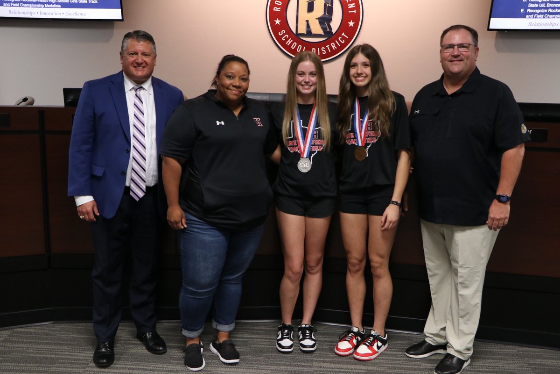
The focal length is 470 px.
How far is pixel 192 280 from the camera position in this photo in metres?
2.19

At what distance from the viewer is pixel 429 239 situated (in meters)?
2.43

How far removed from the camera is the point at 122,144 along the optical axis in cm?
220

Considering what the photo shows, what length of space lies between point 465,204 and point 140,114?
5.28ft

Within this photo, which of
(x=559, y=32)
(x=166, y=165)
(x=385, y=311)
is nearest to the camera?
(x=166, y=165)

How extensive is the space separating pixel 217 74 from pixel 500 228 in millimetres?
1516

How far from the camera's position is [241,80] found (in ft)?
6.77

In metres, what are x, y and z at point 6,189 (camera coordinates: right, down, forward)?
(-1.49, 0.01, 2.55)

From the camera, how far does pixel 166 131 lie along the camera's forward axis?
2.04m

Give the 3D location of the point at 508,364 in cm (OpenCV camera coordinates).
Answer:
(118, 92, 242)

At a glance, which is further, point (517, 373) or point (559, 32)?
point (559, 32)

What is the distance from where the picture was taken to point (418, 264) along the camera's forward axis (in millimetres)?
2662

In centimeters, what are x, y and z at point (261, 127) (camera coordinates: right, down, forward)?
(-9, -28, 218)

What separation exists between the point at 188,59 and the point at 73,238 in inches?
83.2

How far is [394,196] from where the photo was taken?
90.7 inches

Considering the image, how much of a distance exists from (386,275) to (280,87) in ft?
7.46

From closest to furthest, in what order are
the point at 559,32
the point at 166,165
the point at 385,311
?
the point at 166,165 → the point at 385,311 → the point at 559,32

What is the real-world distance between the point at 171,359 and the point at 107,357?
1.02 ft

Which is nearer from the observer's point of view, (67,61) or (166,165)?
(166,165)

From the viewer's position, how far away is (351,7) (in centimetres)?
400

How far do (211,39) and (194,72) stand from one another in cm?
33

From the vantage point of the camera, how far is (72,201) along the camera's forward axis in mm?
2619

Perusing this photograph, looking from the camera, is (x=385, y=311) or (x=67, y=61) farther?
(x=67, y=61)
